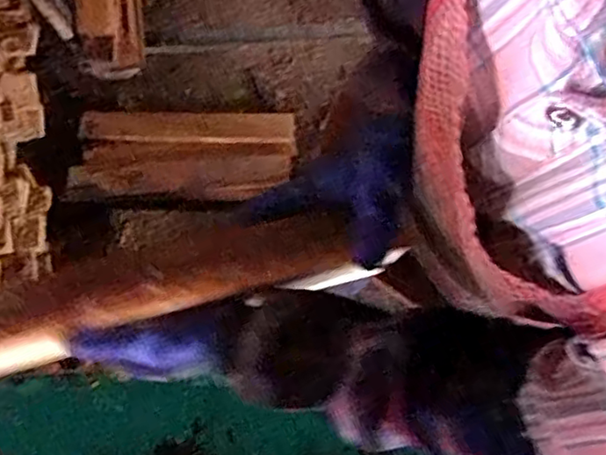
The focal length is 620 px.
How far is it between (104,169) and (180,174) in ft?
0.583

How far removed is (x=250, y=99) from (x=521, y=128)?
134.6 cm

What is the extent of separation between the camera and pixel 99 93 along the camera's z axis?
4.937ft

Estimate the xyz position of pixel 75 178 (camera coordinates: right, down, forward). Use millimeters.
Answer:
(-534, -114, 1451)

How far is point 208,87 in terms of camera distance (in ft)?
5.146

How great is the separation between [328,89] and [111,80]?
53.3 centimetres

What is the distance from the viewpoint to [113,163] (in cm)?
148.7

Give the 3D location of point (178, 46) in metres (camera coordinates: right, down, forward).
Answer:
(-0.290, -0.420, 1.457)

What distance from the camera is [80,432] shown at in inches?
23.52

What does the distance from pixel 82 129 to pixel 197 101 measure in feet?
0.937

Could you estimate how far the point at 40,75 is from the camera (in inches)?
57.02

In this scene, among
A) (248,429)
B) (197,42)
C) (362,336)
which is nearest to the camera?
(362,336)

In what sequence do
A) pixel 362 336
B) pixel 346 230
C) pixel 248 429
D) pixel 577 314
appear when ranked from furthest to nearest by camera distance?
pixel 248 429 → pixel 346 230 → pixel 362 336 → pixel 577 314

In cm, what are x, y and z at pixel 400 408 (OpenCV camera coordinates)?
(6.3, 11.7, 39.6)

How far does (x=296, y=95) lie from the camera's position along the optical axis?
1.575m

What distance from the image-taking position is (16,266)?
1.212 m

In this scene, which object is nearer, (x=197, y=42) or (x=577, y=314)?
(x=577, y=314)

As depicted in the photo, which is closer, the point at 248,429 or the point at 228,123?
the point at 248,429

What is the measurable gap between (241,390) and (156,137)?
47.04 inches

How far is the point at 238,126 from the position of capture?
1.553m

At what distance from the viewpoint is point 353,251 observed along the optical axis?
1.590 feet

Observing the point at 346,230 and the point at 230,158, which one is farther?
the point at 230,158

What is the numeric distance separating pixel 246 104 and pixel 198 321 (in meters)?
1.191
